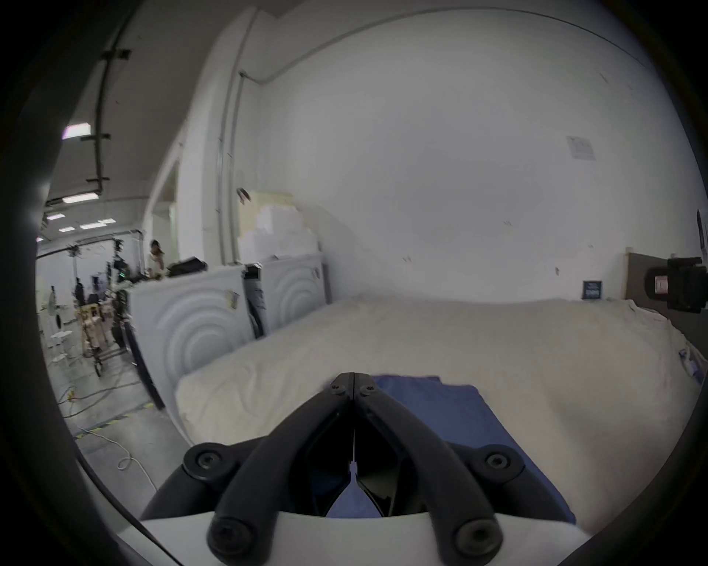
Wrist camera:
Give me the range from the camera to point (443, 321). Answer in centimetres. 86.3cm
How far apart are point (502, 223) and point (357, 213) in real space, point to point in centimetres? 95.6cm
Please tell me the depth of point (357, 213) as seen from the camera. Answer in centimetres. 142.6cm
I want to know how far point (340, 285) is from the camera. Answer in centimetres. 161.1cm
